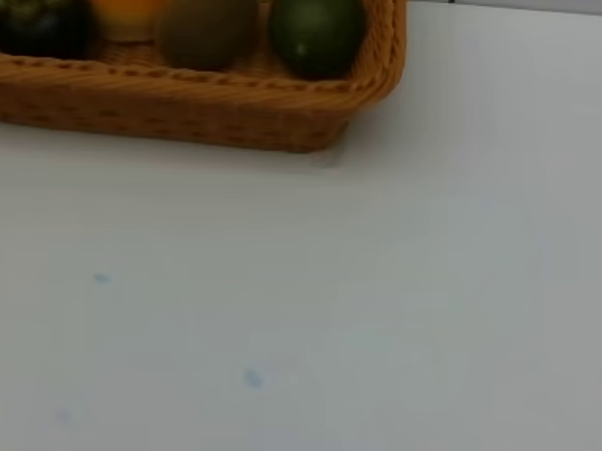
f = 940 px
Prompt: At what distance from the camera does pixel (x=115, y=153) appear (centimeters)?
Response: About 56.5 centimeters

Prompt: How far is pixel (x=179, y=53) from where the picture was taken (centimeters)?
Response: About 59.0 centimeters

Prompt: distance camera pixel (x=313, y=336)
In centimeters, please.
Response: About 48.2 centimeters

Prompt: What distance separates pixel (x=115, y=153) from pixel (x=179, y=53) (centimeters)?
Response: About 7.7 centimeters

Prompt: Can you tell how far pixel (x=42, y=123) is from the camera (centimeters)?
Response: About 57.0 centimeters

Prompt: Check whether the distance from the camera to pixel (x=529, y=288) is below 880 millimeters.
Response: Yep

